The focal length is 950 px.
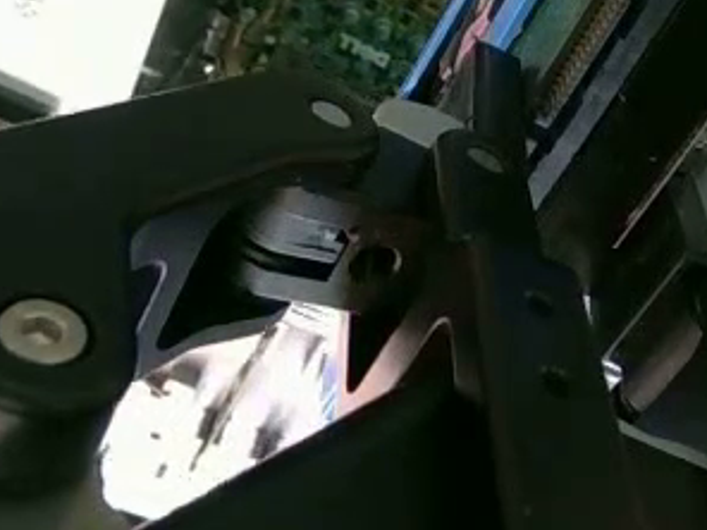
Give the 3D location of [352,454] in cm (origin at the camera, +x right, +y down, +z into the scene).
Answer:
(0.0, 1.5, 7.7)

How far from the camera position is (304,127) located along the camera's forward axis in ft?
0.349

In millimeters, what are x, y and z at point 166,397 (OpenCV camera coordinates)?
(-113, 81, 608)

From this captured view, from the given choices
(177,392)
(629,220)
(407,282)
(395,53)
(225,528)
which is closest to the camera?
(225,528)

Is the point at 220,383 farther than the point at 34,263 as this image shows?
Yes

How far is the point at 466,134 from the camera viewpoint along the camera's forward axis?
0.389ft

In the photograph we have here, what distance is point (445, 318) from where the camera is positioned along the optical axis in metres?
0.093

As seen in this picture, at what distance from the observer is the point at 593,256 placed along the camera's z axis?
0.450 feet

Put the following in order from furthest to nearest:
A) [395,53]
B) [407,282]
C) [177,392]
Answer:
[177,392] > [395,53] > [407,282]

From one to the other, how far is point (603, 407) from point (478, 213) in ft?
0.095

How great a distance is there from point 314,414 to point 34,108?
32.2 cm

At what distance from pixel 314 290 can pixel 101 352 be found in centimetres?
4.3

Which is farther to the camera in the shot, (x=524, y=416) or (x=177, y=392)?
(x=177, y=392)

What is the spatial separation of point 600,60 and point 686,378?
47 mm

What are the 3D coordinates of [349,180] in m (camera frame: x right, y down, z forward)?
(0.000, -0.010, 0.110)

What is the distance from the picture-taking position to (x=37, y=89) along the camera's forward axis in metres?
0.336

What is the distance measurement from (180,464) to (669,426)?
0.581 m

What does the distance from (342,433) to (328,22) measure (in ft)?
1.298

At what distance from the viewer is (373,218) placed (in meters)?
0.112

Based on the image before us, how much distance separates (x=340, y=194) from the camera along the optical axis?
10.9cm

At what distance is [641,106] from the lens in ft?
0.424

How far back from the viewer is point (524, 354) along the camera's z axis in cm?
8.3

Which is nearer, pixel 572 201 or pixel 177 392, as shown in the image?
pixel 572 201
